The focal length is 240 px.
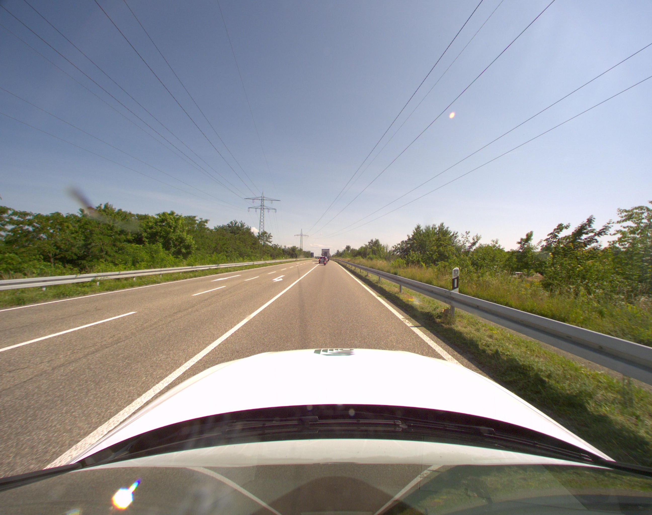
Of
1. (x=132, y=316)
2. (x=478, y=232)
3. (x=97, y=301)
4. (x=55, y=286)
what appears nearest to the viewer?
(x=132, y=316)

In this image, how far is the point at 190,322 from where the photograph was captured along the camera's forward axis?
5673 mm

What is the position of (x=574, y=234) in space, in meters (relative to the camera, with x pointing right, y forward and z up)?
(15.42, 15.40, 1.35)

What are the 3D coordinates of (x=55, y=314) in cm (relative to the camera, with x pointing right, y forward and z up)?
(-735, 652, -155)

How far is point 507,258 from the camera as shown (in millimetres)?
21036

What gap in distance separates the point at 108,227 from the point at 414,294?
24195 mm

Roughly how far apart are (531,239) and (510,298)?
15.8m

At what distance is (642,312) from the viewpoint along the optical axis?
5441 mm

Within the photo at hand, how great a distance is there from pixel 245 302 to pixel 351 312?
11.9 ft

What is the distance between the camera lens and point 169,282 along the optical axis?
14.6 m

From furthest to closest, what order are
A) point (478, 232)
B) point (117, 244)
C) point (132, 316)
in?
point (478, 232), point (117, 244), point (132, 316)

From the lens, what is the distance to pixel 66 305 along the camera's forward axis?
25.3ft

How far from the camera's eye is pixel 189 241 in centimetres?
2554

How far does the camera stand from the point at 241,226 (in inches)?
2608

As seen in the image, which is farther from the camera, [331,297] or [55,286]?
[55,286]

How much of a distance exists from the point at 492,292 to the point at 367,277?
7.73 meters

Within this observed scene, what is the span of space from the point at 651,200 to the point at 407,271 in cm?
1208

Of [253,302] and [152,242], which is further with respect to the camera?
[152,242]

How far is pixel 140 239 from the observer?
81.5 ft

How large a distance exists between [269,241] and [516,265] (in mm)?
60025

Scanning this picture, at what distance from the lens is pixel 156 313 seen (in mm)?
6617

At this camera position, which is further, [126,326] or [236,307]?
[236,307]

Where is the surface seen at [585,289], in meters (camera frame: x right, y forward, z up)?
(8.33, 7.96, -1.09)
